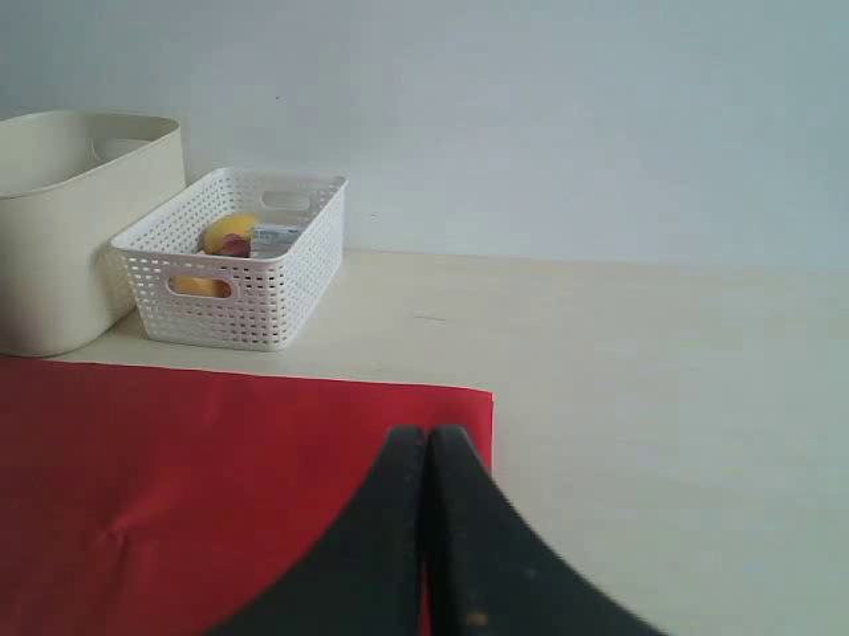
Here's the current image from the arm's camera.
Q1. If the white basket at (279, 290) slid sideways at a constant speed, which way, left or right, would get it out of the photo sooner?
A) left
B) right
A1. A)

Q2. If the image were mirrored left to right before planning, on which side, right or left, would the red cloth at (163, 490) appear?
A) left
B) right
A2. B)

